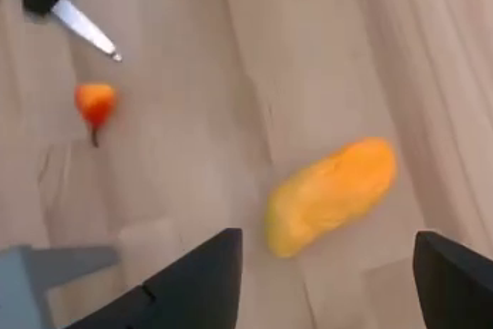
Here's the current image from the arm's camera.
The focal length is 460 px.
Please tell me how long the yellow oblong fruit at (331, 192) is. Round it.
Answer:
11 centimetres.
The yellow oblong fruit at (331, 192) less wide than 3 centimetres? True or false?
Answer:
False.
